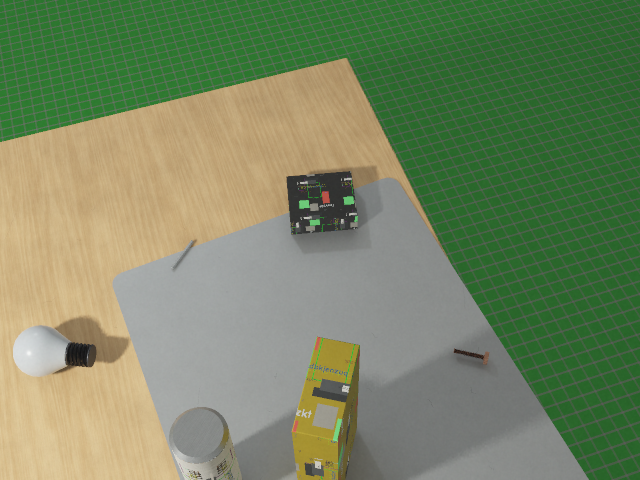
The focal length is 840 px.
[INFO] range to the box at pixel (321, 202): 102.4 centimeters
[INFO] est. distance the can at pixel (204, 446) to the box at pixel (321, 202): 38.0 centimeters
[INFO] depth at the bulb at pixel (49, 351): 89.4 centimeters
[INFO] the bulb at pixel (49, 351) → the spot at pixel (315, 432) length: 35.3 centimeters
